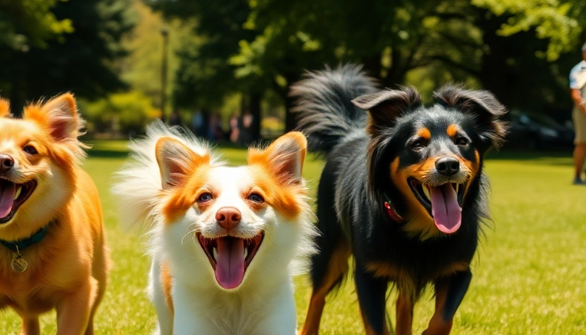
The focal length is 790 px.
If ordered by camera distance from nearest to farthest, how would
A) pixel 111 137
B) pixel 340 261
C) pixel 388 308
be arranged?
1. pixel 340 261
2. pixel 388 308
3. pixel 111 137

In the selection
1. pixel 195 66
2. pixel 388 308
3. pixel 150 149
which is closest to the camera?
pixel 150 149

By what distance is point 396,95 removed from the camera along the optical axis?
466 cm

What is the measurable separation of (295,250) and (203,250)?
0.48 metres

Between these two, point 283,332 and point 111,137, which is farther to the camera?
point 111,137

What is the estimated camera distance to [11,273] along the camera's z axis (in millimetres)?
4305

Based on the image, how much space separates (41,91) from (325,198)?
38835mm

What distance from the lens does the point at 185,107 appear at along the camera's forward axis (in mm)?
45577

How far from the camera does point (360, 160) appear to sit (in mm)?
5328

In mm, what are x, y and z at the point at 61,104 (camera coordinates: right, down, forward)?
(-1381, -374, 4662)

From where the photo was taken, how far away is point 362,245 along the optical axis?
189 inches

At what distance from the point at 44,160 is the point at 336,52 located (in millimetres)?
31154

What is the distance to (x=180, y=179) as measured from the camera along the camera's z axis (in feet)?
12.7

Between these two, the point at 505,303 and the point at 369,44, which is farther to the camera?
the point at 369,44

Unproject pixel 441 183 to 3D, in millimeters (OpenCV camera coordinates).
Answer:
(783, 86, 4237)

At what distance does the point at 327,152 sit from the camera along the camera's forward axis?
250 inches

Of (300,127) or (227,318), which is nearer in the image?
(227,318)

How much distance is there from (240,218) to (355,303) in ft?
12.2

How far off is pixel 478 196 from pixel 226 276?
1937 mm

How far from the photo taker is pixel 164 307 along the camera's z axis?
408 cm

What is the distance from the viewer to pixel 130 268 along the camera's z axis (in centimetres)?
811

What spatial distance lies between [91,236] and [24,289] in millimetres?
687

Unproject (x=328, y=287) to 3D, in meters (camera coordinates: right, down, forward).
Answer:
(0.25, 0.87, 5.70)
